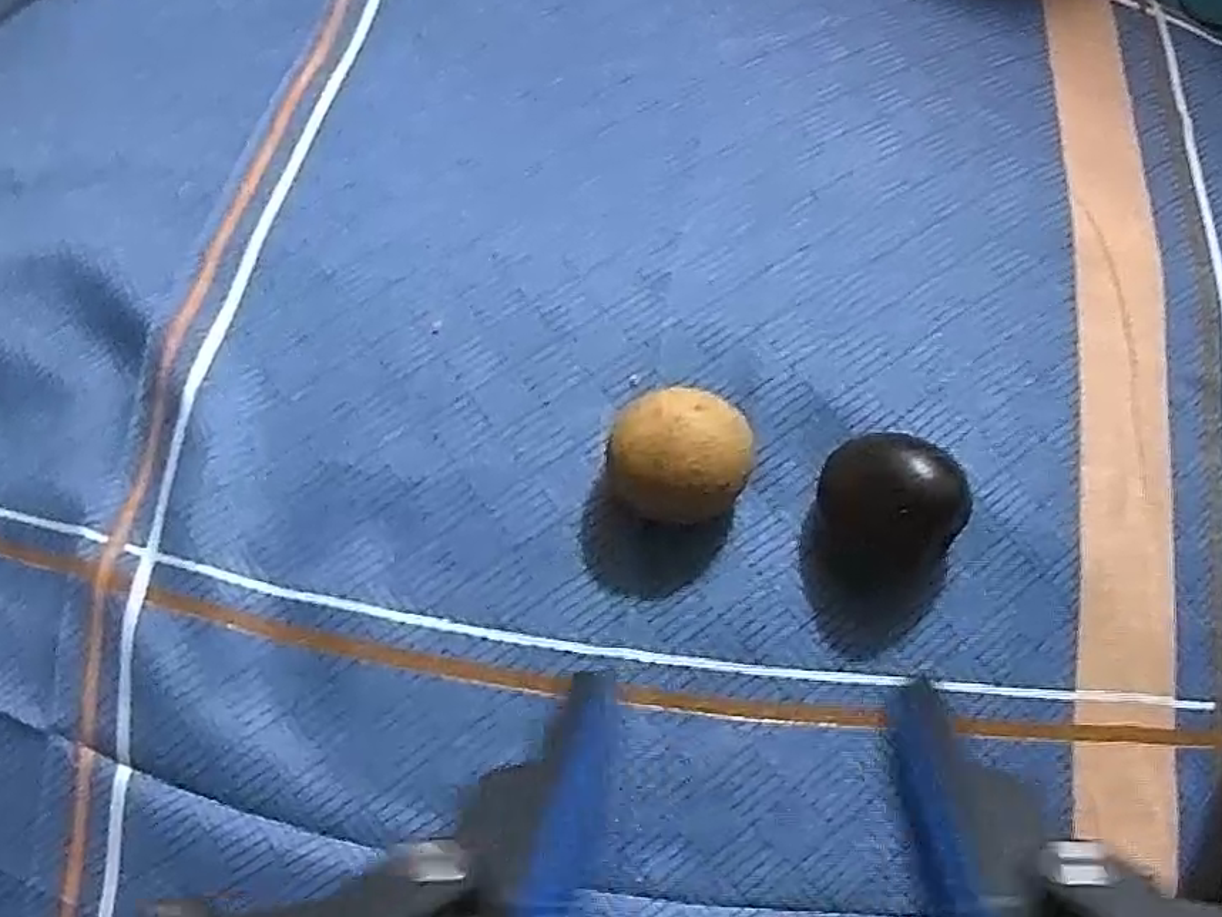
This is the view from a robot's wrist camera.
[request] If the small brown fruit located at (680, 454) and the dark plum were packed in a box in reverse order from how the photo shows them, which side would the small brown fruit located at (680, 454) be on, right or left?
[reply] Right.
[request] If the dark plum were slid sideways to the nearer side edge of the photo, which edge would it reach, right or left?
[reply] Right.
